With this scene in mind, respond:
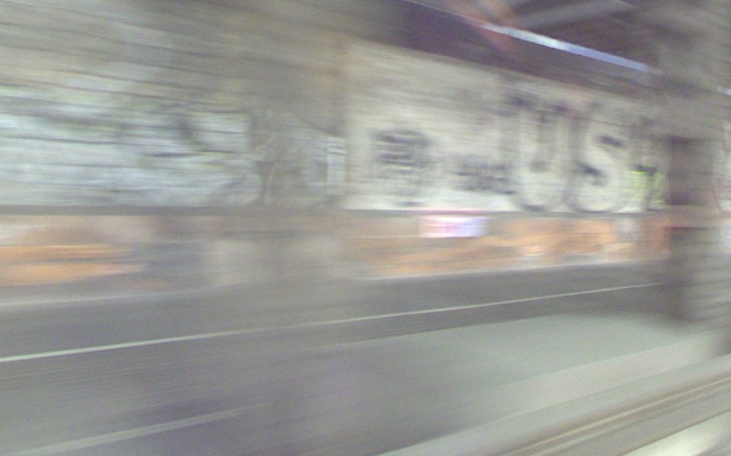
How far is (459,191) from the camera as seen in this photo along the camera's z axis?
12618mm

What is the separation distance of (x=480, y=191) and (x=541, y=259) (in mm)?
2085

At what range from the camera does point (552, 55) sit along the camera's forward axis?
1410 centimetres

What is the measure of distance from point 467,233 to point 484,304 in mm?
3824

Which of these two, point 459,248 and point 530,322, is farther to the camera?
point 459,248

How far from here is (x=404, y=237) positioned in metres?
11.6

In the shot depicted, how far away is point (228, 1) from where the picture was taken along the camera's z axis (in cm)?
261

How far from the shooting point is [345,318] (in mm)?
7581

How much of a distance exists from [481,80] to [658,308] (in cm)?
838

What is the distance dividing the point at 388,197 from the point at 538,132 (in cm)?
412

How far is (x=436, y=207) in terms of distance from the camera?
1213cm

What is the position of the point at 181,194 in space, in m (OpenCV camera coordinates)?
(-2.32, -0.41, 9.09)

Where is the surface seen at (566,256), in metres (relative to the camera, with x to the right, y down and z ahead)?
(4.03, 0.54, 14.66)

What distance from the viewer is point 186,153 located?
29.8ft

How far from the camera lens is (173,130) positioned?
895 cm

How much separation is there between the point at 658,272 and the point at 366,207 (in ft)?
20.8

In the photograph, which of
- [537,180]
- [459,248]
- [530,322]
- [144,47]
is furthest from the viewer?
[537,180]

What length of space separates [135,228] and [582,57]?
395 inches

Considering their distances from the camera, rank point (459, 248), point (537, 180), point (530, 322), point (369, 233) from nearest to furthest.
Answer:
point (530, 322)
point (369, 233)
point (459, 248)
point (537, 180)

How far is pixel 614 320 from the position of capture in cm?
814

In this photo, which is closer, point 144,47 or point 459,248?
point 144,47

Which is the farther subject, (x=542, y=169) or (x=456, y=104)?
(x=542, y=169)

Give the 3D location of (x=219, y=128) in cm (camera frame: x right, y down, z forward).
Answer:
(-190, -125, 941)
